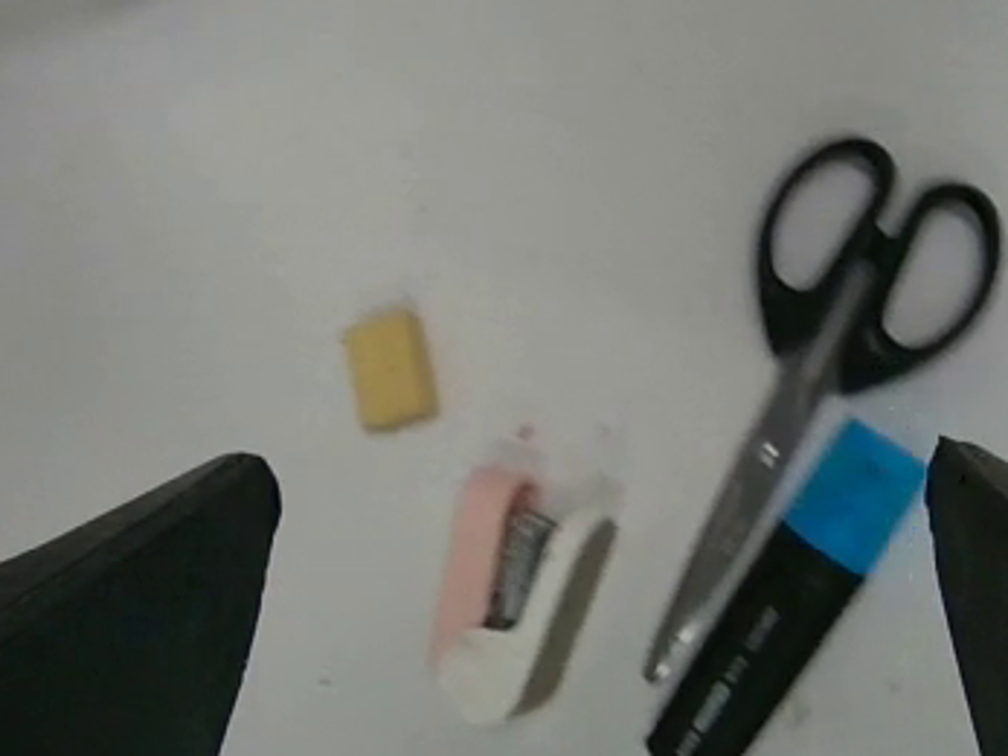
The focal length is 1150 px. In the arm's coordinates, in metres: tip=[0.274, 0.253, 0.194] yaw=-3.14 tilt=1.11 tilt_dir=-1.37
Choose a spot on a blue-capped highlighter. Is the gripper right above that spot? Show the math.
Blue-capped highlighter: at (843, 519)
Spot straight below the gripper: (842, 510)
Offset right in the image ~ 0.000 m
Offset up in the image ~ -0.002 m
Image right, in the arm's axes = (cos(yaw), sin(yaw)) = (cos(-3.14), sin(-3.14)) = (-1.000, -0.002)
Image up, in the arm's axes = (-sin(yaw), cos(yaw)) = (0.002, -1.000)
Move = offset right * image right + offset up * image up = 0.000 * (-1.000, -0.002) + (-0.002) * (0.002, -1.000) = (0.000, 0.002) m
Goal = tip + move = (0.274, 0.253) + (0.000, 0.002) = (0.274, 0.255) m
Distance to move = sqrt(0.000**2 + 0.002**2) = 0.002 m
Lined up (within 0.02 m)? 0.002 < 0.02, so yes
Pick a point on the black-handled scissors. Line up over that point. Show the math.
Black-handled scissors: at (823, 330)
Spot straight below the gripper: (842, 510)
Offset right in the image ~ -0.005 m
Offset up in the image ~ 0.047 m
Image right, in the arm's axes = (cos(yaw), sin(yaw)) = (cos(-3.14), sin(-3.14)) = (-1.000, -0.002)
Image up, in the arm's axes = (-sin(yaw), cos(yaw)) = (0.002, -1.000)
Move = offset right * image right + offset up * image up = -0.005 * (-1.000, -0.002) + 0.047 * (0.002, -1.000) = (0.005, -0.047) m
Goal = tip + move = (0.274, 0.253) + (0.005, -0.047) = (0.279, 0.206) m
Distance to move = sqrt(0.005**2 + (-0.047)**2) = 0.047 m
Lined up already (within 0.02 m)? 0.047 >= 0.02, so no
